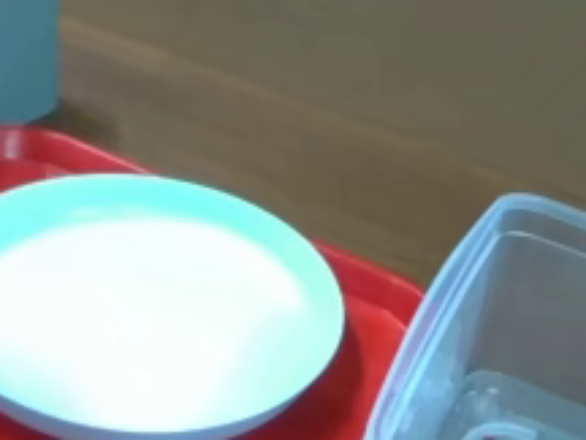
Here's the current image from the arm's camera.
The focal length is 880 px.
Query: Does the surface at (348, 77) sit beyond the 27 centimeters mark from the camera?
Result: yes
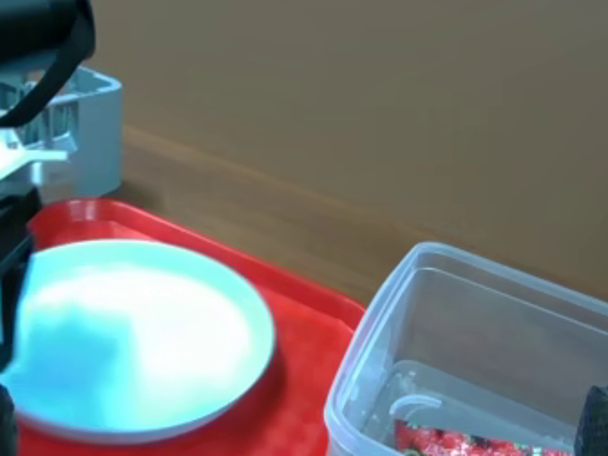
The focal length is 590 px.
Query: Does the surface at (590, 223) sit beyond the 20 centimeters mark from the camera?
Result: yes
